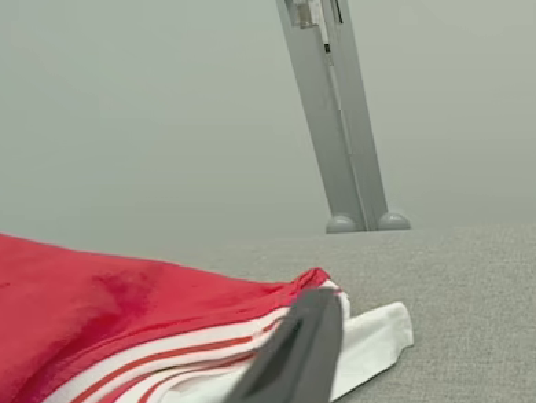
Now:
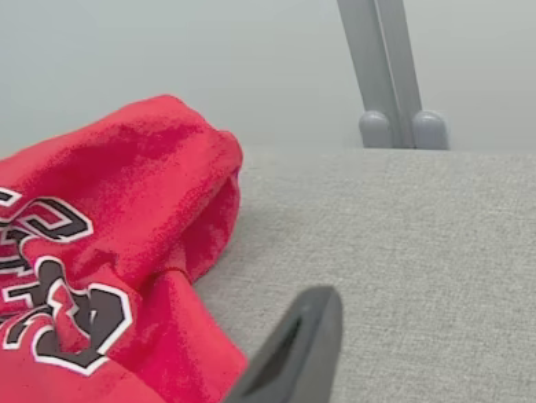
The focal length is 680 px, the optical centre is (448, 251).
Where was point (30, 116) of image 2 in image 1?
out of view
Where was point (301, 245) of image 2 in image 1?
hidden
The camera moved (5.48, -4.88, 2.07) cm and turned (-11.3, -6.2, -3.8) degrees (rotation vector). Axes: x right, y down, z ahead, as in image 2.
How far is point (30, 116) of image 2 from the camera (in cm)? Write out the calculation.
In image 1: out of view, so can't triangulate
Depth ≈ 97.3 cm
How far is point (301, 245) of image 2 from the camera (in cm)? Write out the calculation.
In image 1: hidden, so can't triangulate
Depth ≈ 38.6 cm
